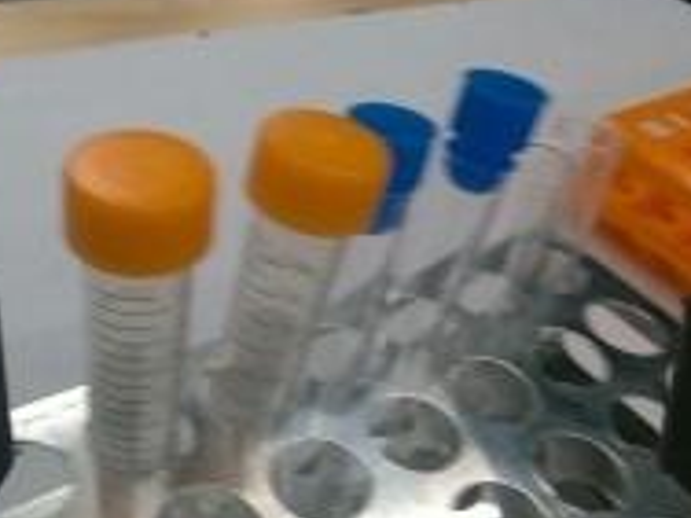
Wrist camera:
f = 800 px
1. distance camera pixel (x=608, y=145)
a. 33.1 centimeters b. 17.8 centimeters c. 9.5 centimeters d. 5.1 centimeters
a
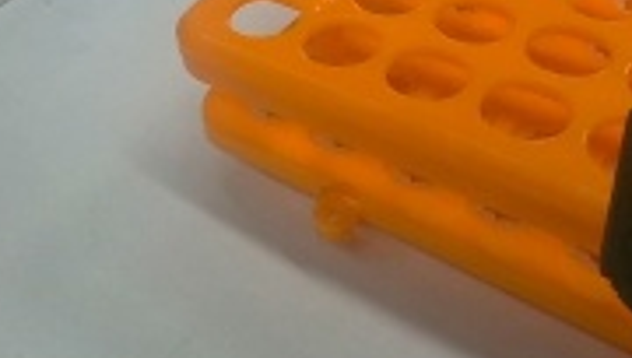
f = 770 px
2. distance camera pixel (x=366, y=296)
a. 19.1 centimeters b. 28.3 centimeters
a
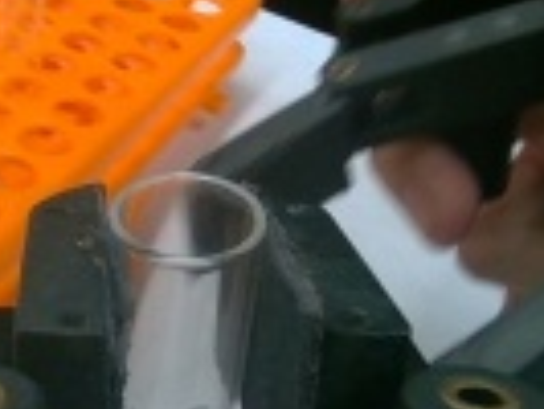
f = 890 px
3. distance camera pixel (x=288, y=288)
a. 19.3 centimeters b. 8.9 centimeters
b
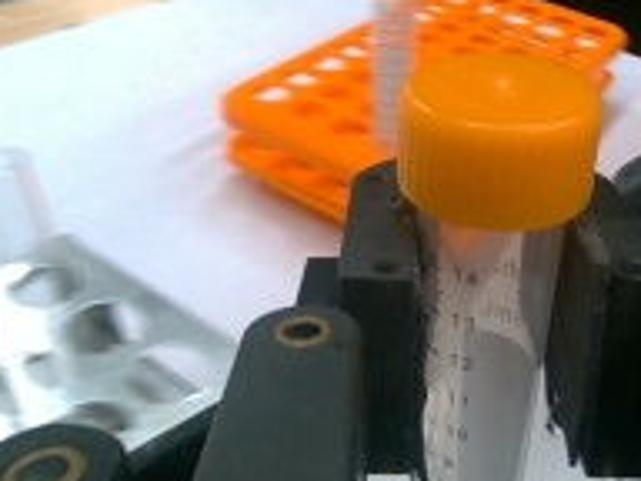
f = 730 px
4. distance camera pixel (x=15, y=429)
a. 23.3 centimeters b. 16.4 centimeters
b
